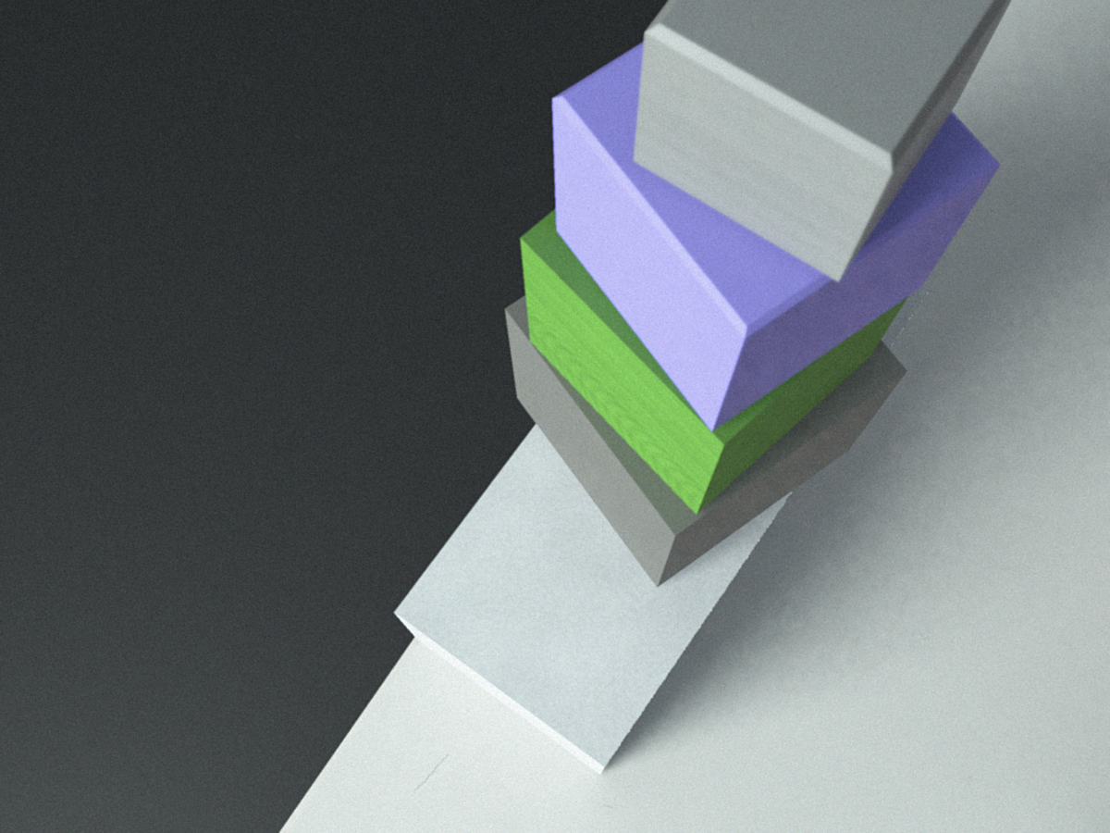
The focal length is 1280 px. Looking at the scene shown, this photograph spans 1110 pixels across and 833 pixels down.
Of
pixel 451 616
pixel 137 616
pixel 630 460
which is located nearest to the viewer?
pixel 630 460

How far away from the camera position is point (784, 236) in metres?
0.139

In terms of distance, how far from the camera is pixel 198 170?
1.086 metres

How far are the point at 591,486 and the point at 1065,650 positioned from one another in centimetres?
12.6

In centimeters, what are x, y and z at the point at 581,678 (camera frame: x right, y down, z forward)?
(0.5, 5.3, 25.7)

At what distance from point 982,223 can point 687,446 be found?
178mm

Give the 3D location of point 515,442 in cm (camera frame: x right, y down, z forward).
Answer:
(-3.1, 2.1, 101.0)

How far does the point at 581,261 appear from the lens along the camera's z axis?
18.2cm

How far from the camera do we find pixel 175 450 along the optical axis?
39.85 inches

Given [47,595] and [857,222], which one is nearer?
[857,222]

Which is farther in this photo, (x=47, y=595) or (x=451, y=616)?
(x=47, y=595)

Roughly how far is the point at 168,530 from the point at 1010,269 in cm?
79.4

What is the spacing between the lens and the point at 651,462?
215mm

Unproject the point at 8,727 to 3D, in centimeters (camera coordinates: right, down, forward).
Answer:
(-40.6, 23.1, 95.0)

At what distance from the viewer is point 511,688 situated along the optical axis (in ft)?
0.841

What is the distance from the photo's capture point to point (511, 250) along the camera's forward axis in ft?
3.476

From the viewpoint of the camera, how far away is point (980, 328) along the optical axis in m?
0.324

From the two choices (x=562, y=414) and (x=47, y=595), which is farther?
(x=47, y=595)

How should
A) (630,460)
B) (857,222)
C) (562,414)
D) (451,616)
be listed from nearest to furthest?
(857,222) < (630,460) < (562,414) < (451,616)

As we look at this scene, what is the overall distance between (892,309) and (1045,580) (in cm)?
13.9

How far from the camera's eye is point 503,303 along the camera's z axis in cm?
104.5

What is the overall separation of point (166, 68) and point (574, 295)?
103.5 centimetres
